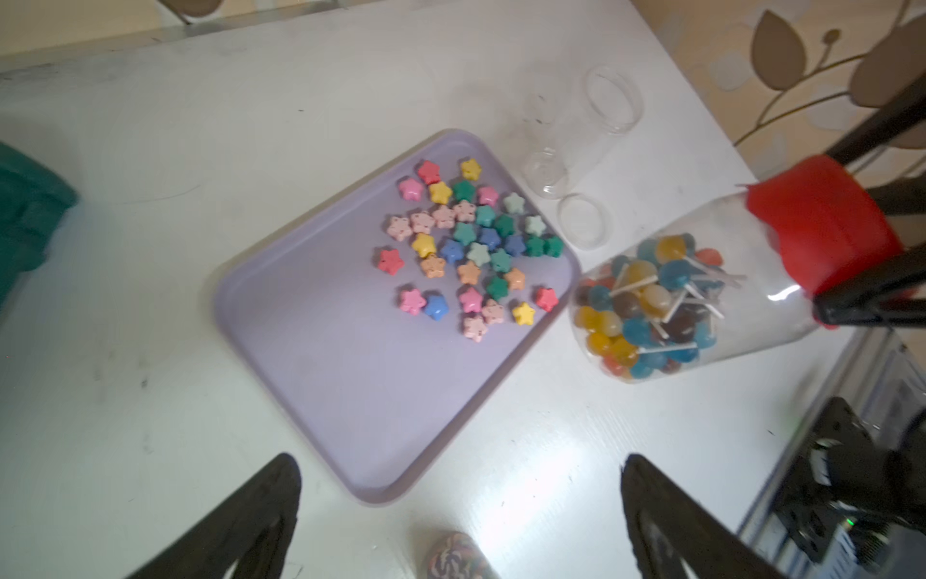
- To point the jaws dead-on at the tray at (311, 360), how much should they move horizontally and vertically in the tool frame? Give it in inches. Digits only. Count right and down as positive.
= [-5.0, 3.4]
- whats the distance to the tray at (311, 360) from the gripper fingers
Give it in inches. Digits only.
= 8.5
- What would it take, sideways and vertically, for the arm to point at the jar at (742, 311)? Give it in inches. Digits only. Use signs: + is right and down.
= [5.6, -0.1]
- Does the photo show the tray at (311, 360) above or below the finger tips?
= above
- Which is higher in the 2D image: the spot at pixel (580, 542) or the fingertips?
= the fingertips
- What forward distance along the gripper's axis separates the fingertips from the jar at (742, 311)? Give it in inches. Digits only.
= 3.1
